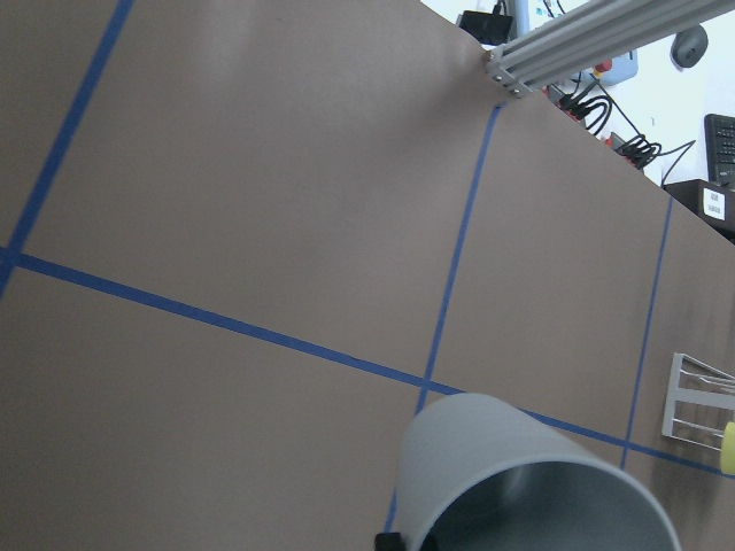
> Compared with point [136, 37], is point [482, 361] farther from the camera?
yes
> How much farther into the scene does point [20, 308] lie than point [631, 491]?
around 20.3cm
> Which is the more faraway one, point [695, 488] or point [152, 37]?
point [695, 488]
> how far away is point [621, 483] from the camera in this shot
around 18.4cm
